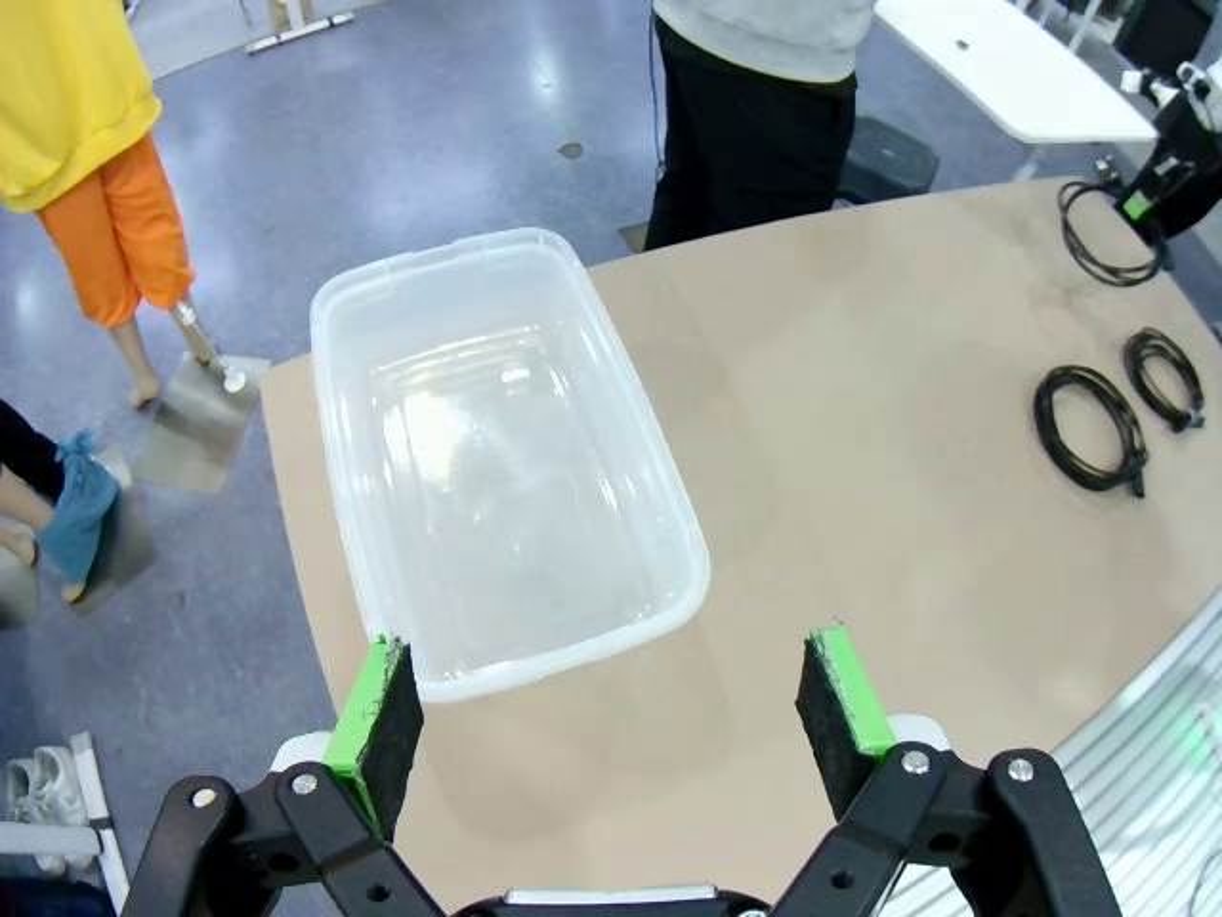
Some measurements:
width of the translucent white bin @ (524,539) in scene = 21.4cm
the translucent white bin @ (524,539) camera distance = 52.7cm
